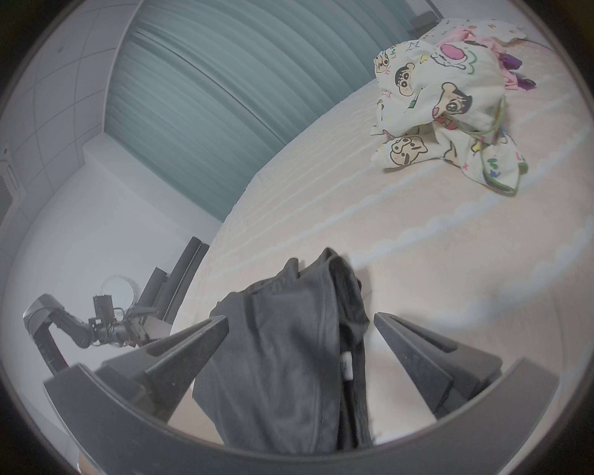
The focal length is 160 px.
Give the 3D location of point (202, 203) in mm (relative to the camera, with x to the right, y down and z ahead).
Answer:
(-1424, -520, 2182)

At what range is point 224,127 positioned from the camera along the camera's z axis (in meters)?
1.324

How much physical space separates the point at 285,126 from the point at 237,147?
0.558 m

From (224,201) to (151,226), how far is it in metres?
1.092

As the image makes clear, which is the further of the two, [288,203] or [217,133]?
[217,133]

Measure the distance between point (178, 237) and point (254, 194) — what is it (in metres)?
1.849

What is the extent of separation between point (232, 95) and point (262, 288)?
1.673 metres

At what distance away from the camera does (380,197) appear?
0.177m

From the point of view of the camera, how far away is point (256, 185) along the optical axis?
37.69 inches

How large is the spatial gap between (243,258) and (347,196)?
0.282m

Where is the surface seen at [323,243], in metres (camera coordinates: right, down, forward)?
(0.035, 0.007, 0.208)

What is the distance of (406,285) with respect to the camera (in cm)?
10.7

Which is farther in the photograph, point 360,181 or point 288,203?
point 288,203

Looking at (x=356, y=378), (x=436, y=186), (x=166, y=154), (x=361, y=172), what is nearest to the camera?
(x=356, y=378)

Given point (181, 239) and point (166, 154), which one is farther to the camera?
point (181, 239)

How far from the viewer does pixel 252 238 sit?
41.4 cm

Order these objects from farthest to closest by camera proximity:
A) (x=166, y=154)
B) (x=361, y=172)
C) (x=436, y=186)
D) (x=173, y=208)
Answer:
(x=173, y=208) → (x=166, y=154) → (x=361, y=172) → (x=436, y=186)

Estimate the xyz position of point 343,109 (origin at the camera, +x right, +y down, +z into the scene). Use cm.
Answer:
(22.7, -62.5, 63.1)

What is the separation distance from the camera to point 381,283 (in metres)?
0.123

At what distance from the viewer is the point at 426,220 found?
4.72 inches

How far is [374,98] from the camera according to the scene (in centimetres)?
41.8

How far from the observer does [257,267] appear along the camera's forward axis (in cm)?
30.4

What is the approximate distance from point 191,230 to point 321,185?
2.376m
